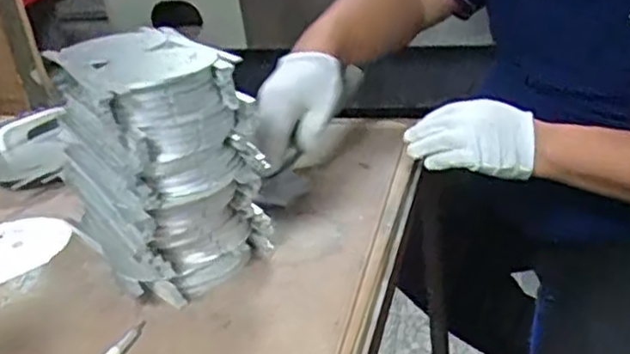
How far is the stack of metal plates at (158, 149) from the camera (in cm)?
63.6
